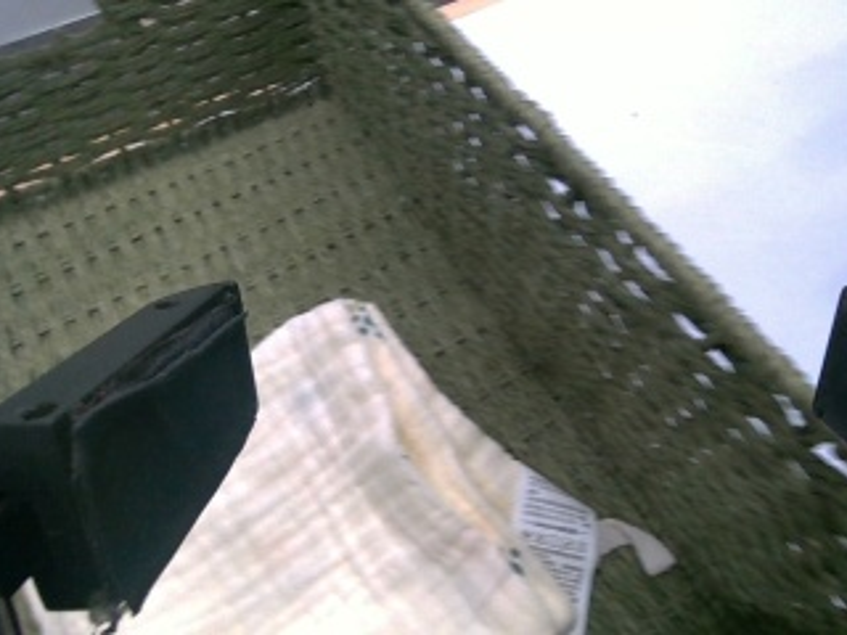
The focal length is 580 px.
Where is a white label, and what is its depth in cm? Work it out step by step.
Position in the image: (554, 522)
Opposite edges: (529, 468), (590, 589)
Size in the image = sqrt((590 - 529)^2 + (589 - 468)^2) = 136 px
True size: about 4.3 cm
Depth = focal length * true size / size in the image = 580 * 4.3 / 136 = 18.3 cm
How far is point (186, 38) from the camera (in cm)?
27.0
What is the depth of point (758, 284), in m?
0.268
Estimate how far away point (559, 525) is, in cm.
19.3
